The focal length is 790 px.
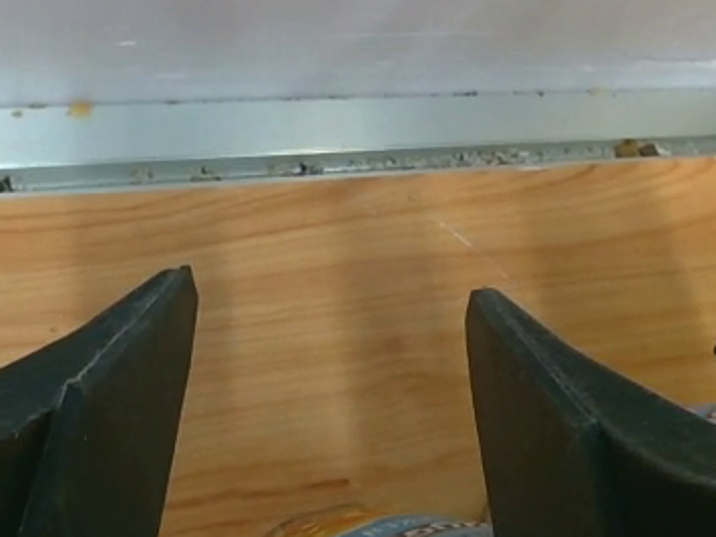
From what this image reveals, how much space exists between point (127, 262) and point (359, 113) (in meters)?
0.104

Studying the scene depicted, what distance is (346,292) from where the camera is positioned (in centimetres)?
25.3

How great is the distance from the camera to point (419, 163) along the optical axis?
290 mm

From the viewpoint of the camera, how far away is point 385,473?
24.3 cm

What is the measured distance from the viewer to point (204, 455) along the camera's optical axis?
0.229 metres

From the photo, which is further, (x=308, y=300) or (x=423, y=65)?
(x=423, y=65)

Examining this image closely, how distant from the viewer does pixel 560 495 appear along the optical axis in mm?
92

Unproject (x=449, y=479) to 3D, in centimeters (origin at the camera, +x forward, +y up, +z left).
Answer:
(24.8, -6.4, -2.8)

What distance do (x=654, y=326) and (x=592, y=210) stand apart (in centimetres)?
4.6

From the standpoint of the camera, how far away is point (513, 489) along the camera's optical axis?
0.369 feet

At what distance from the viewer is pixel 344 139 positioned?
28.5 cm

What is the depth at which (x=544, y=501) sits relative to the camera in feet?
0.323

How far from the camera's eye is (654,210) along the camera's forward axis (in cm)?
29.4

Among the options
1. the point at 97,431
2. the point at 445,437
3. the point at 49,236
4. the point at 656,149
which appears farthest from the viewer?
the point at 656,149

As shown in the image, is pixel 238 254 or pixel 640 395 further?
pixel 238 254

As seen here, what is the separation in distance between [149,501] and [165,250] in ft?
0.421

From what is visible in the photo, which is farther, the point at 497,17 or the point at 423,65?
the point at 423,65

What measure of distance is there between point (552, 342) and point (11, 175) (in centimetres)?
19.9

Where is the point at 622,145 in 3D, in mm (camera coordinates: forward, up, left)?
(319, 50, -107)

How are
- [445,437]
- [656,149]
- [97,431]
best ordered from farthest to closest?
[656,149] > [445,437] > [97,431]

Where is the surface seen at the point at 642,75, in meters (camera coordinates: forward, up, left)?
(0.317, 0.079, -0.115)

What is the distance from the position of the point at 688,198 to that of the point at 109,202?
0.692 ft

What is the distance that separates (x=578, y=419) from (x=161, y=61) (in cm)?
19.6
